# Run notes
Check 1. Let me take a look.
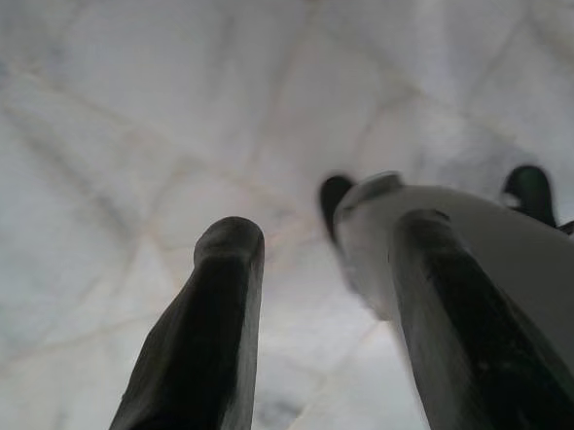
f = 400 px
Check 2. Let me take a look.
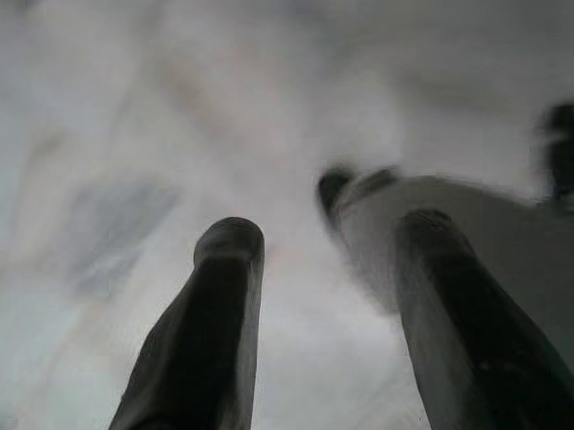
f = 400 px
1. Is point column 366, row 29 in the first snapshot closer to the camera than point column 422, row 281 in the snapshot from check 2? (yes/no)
no
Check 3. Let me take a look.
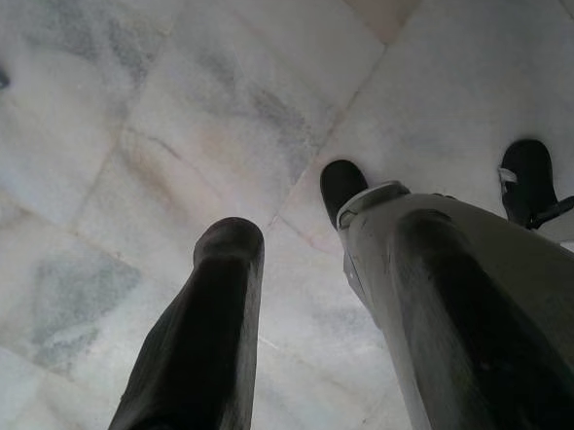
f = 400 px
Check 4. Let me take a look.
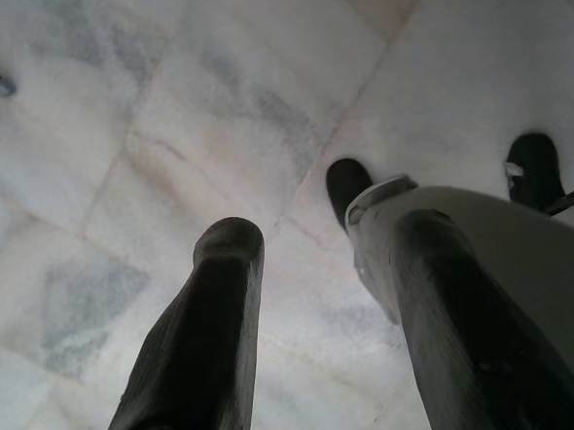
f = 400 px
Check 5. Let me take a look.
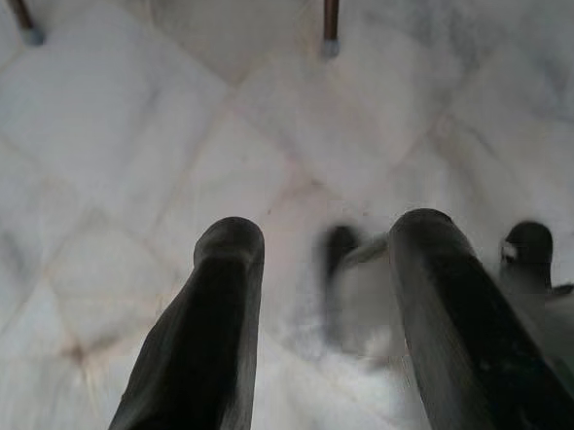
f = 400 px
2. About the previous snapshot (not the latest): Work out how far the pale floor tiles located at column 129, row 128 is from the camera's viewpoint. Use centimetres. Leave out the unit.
59.2
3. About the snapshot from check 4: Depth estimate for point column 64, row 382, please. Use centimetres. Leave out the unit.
67.5
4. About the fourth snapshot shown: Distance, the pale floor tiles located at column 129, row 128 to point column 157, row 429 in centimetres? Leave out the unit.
59.9
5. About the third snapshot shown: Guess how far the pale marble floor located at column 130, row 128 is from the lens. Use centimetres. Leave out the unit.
58.8
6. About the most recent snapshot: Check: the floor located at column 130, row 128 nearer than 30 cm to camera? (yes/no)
no
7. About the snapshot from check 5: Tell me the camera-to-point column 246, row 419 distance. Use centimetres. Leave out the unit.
7.3
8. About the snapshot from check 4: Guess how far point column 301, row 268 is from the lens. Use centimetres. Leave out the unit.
60.7
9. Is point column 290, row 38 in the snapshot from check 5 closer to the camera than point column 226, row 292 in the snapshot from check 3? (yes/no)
no
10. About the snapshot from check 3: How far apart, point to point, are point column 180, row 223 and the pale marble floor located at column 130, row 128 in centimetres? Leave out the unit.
15.6
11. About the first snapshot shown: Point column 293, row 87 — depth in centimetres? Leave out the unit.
57.7
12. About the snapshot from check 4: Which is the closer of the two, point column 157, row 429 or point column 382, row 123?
point column 157, row 429
